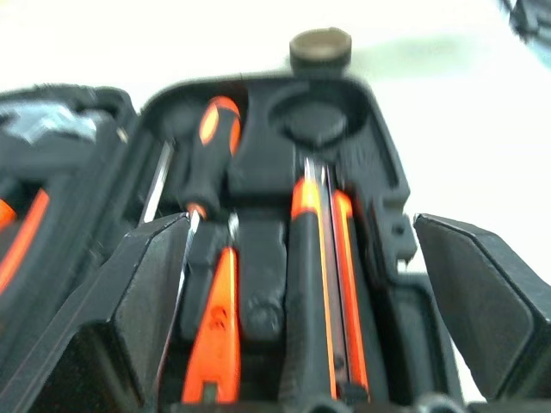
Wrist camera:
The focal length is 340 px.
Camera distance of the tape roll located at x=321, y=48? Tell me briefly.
The depth of the tape roll located at x=321, y=48 is 10.5 inches.
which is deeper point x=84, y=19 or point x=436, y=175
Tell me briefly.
For point x=84, y=19 versus point x=436, y=175, the deeper object is point x=84, y=19.
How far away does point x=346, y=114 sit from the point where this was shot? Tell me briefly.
Along the camera's viewing axis, point x=346, y=114 is 7.8 inches out.
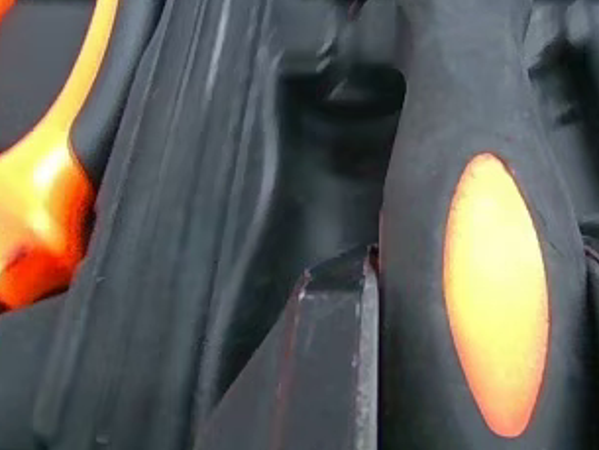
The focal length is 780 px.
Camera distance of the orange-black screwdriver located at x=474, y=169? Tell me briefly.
The depth of the orange-black screwdriver located at x=474, y=169 is 3.1 inches.
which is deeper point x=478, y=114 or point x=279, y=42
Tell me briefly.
For point x=478, y=114 versus point x=279, y=42, the deeper object is point x=279, y=42.
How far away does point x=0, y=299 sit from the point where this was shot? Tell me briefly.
Along the camera's viewing axis, point x=0, y=299 is 5.0 inches out.
